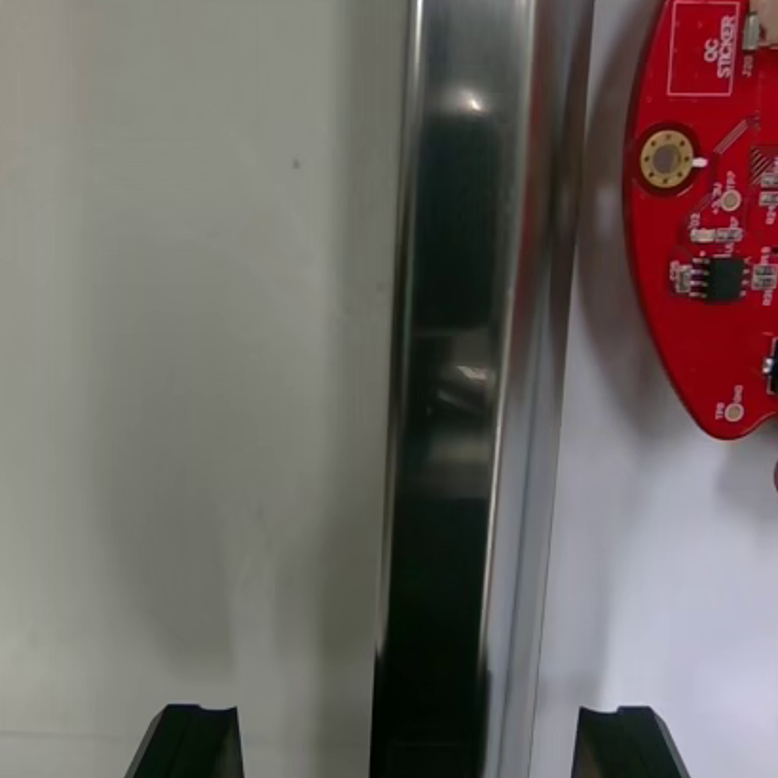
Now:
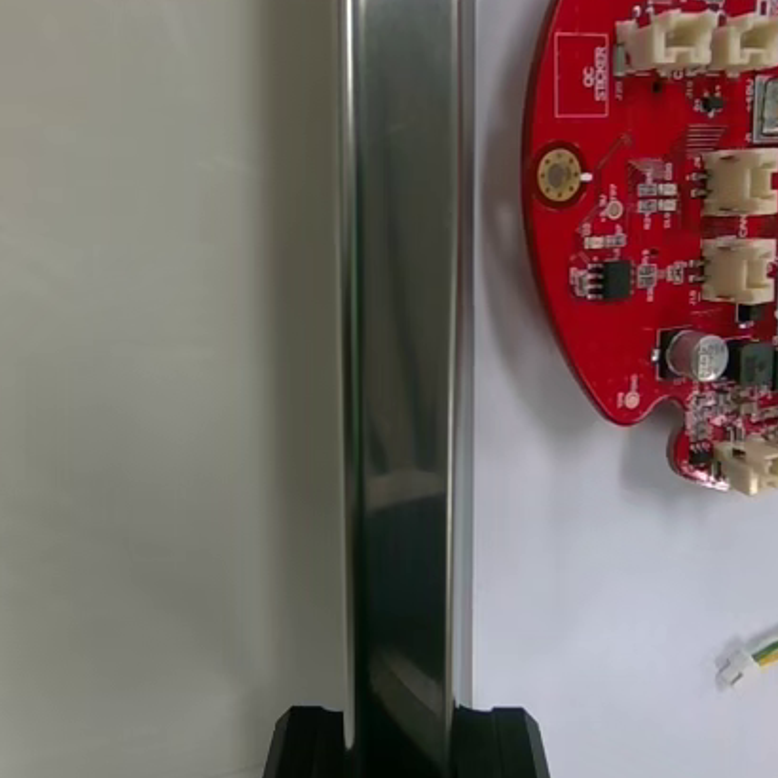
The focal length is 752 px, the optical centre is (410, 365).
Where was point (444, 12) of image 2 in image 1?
moved
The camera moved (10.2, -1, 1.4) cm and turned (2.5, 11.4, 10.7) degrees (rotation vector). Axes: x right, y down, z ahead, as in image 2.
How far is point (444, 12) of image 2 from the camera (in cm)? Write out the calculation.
Match in image 1: it moved, so can't triangulate
Depth by eye ≈ 7.5 cm
